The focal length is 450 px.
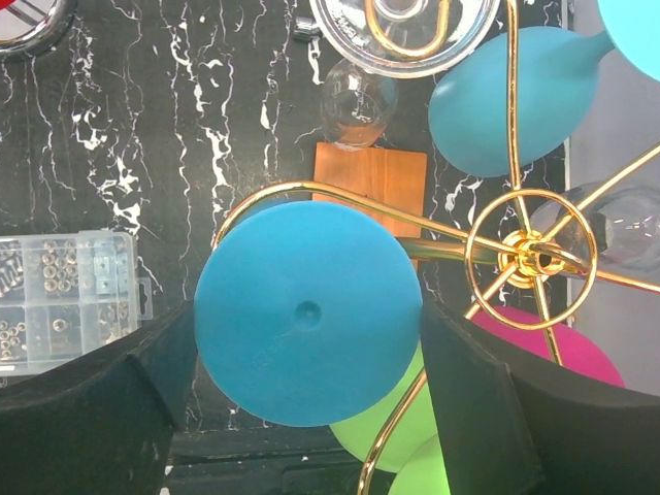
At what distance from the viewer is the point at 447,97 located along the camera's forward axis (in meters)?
0.291

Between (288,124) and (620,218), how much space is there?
12.99 inches

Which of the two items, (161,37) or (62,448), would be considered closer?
(62,448)

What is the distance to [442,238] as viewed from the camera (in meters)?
0.508

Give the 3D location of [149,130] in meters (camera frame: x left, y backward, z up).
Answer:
(0.191, -0.466, 0.123)

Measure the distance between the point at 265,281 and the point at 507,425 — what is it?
80 mm

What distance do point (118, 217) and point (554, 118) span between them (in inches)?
16.18

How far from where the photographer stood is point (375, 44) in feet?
0.546

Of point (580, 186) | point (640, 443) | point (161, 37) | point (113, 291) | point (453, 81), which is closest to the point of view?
point (640, 443)

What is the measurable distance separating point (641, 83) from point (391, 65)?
41.5 centimetres

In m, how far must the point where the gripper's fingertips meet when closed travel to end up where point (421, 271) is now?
0.373

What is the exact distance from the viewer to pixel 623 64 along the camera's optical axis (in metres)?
0.474

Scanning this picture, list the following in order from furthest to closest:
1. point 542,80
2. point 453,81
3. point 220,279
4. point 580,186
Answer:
1. point 580,186
2. point 453,81
3. point 542,80
4. point 220,279

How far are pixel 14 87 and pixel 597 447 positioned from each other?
22.18 inches

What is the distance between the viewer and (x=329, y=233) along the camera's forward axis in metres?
0.139

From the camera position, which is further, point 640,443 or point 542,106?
point 542,106

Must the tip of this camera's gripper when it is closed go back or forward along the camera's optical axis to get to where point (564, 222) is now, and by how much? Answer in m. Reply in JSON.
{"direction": "forward", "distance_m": 0.037}

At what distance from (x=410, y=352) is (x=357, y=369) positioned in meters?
0.018

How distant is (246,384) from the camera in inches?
5.54

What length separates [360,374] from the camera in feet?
0.472

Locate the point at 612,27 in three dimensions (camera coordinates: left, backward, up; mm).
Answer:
(-101, -162, 79)

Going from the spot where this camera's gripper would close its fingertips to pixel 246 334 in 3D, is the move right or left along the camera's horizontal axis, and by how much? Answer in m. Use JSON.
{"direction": "left", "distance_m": 0.020}

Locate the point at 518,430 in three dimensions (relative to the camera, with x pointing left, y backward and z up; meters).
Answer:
(-0.033, -0.078, -0.032)

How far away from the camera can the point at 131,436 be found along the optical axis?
3.51 inches

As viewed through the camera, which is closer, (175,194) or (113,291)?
(113,291)

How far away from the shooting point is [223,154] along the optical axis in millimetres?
477

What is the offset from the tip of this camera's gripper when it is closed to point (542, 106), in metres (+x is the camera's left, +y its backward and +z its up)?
(-0.119, -0.091, 0.095)
